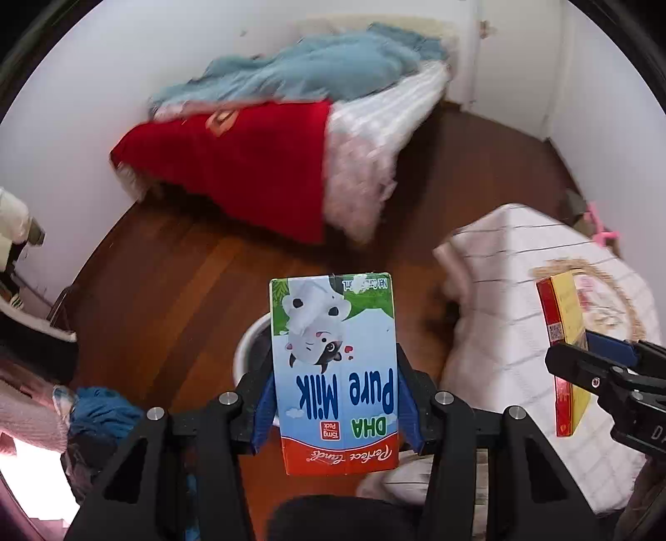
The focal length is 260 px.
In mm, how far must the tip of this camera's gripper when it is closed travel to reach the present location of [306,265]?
765

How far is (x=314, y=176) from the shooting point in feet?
2.065

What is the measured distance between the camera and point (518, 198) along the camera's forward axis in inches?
41.48

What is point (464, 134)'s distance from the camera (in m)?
1.459

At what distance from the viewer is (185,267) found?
3.037 ft

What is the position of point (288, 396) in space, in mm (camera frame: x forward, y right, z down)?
(90, -18, 44)

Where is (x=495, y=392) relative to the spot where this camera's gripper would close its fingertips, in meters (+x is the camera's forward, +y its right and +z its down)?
(0.114, 0.194, 0.098)

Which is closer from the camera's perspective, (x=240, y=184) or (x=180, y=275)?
(x=240, y=184)

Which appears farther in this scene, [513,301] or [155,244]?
[155,244]

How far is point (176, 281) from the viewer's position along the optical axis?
0.889m

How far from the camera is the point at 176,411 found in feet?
2.017

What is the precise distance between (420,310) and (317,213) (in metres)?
0.428

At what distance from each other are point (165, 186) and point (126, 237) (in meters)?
0.421

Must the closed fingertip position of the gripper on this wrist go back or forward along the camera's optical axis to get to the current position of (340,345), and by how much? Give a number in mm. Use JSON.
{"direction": "back", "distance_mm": 36}

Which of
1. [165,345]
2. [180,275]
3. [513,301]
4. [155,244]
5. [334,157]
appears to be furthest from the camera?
[155,244]

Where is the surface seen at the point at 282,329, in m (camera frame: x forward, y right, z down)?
(0.096, -0.021, 0.018)

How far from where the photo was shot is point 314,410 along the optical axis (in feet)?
0.290

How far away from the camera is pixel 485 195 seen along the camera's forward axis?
1.057m

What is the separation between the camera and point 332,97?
584 millimetres

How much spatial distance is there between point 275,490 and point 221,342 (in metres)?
0.482

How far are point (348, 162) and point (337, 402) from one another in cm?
57.6

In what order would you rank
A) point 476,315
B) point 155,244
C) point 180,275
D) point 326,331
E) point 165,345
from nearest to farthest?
1. point 326,331
2. point 476,315
3. point 165,345
4. point 180,275
5. point 155,244

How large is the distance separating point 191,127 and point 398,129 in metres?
0.707

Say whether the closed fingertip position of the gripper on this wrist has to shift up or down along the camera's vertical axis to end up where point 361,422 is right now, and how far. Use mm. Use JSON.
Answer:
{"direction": "down", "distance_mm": 19}

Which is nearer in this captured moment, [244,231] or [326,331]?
[326,331]

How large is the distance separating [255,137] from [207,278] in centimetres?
54.5

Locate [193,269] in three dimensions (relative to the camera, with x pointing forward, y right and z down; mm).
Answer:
(914, -569, -50)
